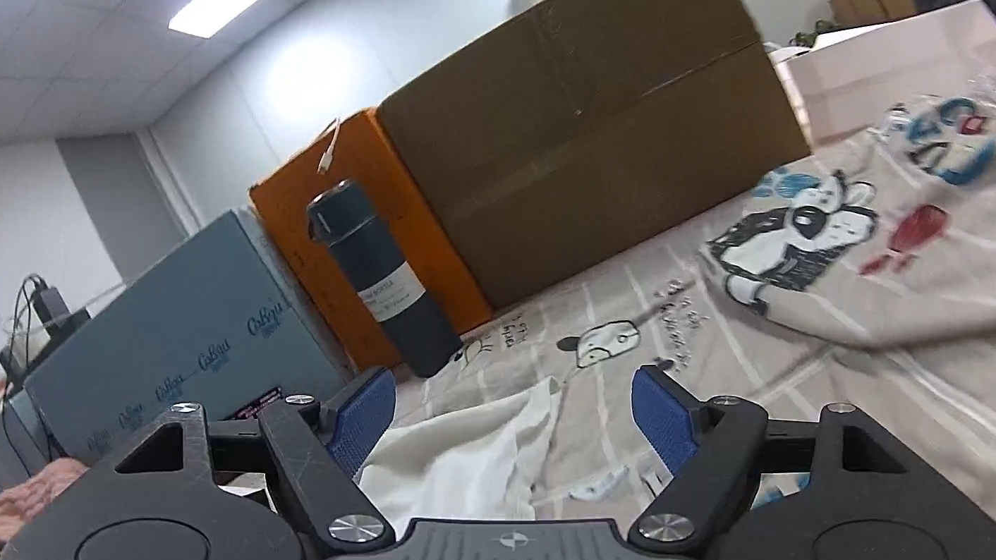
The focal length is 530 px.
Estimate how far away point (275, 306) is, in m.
0.57
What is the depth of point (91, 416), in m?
0.53
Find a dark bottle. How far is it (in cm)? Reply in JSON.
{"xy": [345, 221], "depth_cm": 50.8}
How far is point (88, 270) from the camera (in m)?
2.68
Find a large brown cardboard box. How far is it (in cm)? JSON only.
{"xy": [631, 103], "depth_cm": 51.9}
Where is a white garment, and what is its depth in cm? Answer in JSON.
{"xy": [475, 463], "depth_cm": 32.1}
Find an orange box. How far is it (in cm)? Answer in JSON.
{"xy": [365, 154], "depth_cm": 56.7}
